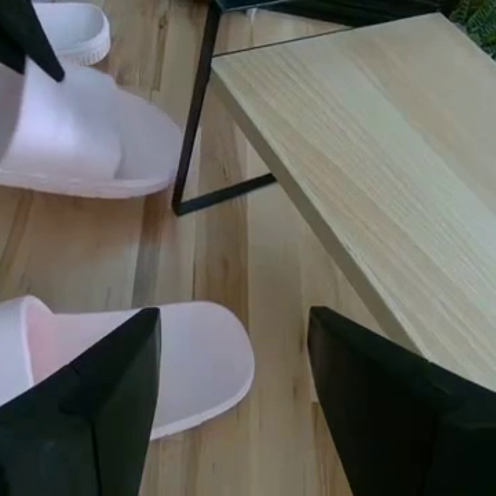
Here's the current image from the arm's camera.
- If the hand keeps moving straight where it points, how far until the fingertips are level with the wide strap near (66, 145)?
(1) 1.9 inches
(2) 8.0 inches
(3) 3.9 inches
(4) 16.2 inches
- 2
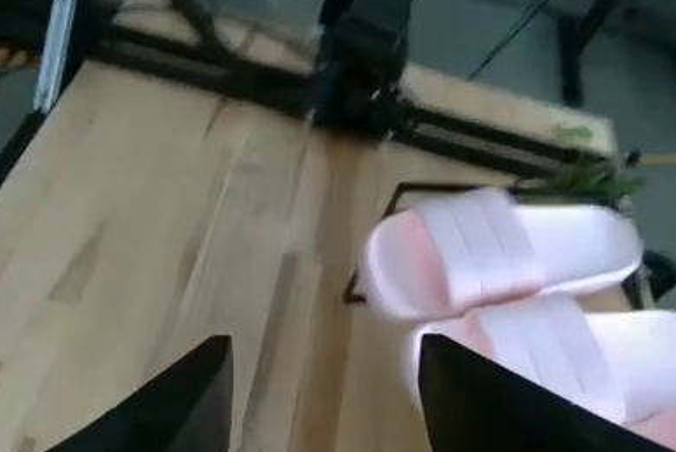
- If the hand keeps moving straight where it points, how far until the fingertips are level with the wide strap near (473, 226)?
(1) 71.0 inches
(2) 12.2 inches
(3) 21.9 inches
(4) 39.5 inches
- 2
